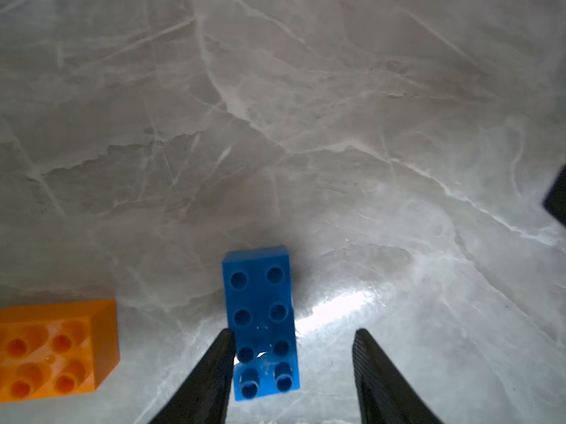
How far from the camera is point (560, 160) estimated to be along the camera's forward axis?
0.146 meters

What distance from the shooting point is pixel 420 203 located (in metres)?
0.138

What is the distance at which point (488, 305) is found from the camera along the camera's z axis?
147 mm

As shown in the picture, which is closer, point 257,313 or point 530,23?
point 257,313

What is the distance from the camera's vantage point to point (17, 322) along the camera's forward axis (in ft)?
0.343

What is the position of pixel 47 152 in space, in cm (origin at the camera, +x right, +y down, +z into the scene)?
(-11.2, -2.6, 11.9)

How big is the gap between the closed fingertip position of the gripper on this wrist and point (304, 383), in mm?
61

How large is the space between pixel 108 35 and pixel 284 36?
0.281ft

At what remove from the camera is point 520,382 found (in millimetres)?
153

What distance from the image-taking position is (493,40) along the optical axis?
0.137m

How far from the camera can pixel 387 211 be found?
0.448 feet

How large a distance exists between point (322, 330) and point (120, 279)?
111 millimetres

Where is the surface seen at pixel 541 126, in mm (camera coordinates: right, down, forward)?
(165, -51, 143)

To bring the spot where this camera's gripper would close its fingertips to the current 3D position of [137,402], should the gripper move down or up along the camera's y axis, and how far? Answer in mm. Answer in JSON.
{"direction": "down", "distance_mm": 45}

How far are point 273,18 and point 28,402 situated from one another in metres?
0.221

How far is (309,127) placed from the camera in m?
0.129

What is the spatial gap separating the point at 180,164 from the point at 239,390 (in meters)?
0.105

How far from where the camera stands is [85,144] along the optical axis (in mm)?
120

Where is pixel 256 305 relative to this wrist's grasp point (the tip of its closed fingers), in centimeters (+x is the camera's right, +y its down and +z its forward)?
(-1.6, -0.9, 1.5)

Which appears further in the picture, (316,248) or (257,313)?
(316,248)

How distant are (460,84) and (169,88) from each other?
164mm

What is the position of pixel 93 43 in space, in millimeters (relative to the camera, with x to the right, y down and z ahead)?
(-90, -76, 117)

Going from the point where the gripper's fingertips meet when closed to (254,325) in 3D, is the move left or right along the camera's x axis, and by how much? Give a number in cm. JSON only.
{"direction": "left", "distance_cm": 1.8}
